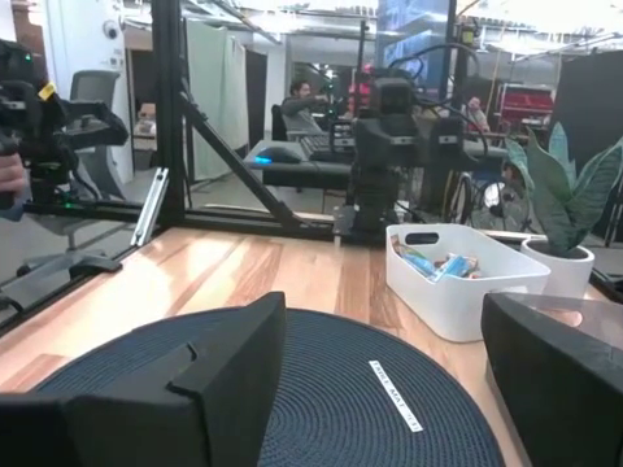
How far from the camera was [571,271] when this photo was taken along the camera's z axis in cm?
53.3

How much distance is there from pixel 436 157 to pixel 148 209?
19.30 inches

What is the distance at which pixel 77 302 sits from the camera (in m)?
0.516

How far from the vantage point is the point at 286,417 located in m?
0.339

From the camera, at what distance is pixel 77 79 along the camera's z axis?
2387mm

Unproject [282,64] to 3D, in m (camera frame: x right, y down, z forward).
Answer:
(-0.299, -1.787, 4.502)

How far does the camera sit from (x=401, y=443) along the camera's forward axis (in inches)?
12.44

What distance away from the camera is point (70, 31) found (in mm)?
3539

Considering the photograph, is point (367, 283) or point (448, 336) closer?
point (448, 336)

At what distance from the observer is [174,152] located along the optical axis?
78.3 centimetres

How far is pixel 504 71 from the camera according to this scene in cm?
433.0

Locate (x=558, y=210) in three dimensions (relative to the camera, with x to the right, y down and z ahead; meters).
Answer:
(0.324, -0.030, 0.527)

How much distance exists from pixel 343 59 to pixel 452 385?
436.4 centimetres

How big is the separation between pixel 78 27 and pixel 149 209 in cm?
364.7

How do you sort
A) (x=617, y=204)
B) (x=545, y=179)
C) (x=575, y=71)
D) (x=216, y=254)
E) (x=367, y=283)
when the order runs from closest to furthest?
1. (x=545, y=179)
2. (x=367, y=283)
3. (x=216, y=254)
4. (x=617, y=204)
5. (x=575, y=71)

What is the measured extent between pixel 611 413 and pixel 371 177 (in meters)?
0.694

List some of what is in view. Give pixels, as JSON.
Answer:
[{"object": "white bin", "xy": [448, 266]}]

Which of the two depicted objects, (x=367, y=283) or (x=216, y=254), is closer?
(x=367, y=283)
